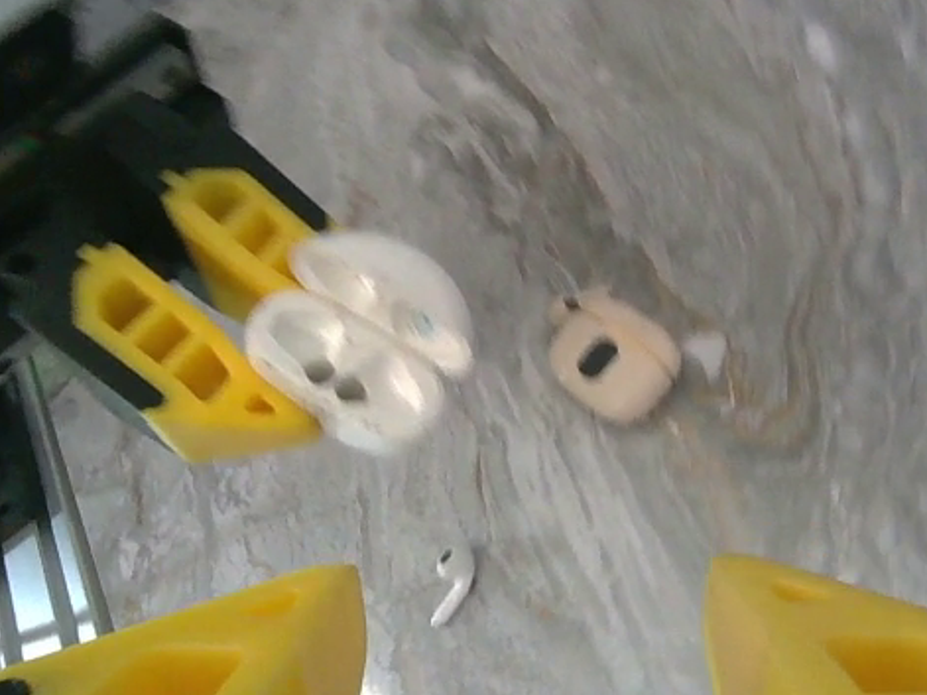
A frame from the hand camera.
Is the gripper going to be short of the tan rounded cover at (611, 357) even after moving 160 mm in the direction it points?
yep
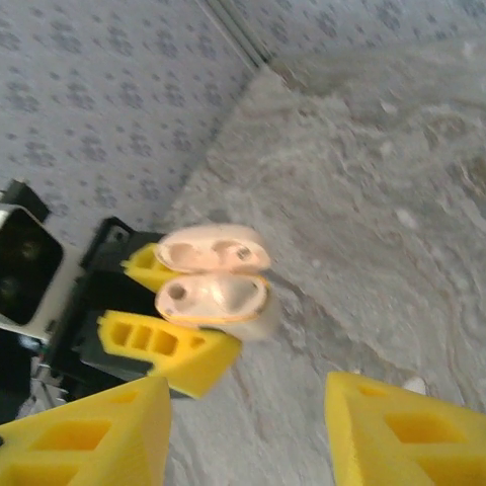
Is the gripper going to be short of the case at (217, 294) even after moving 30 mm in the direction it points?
yep
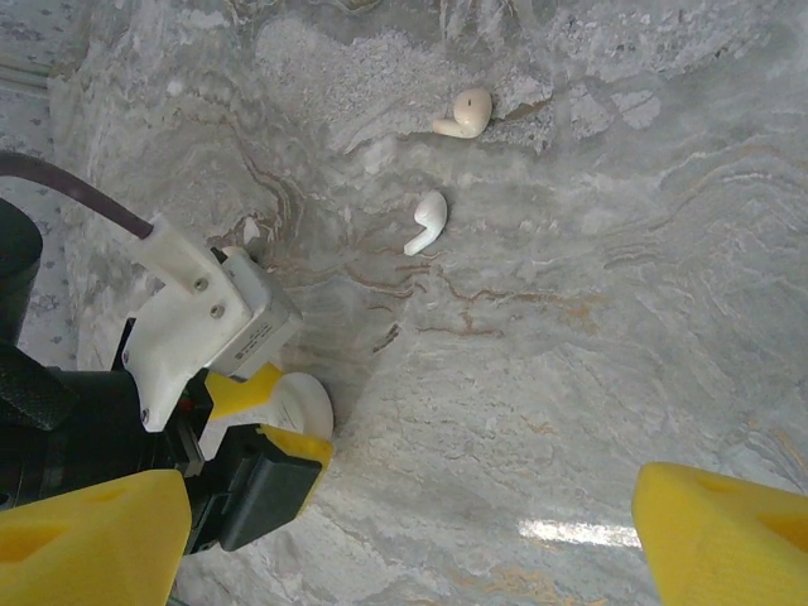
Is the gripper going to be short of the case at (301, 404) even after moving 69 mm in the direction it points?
yep
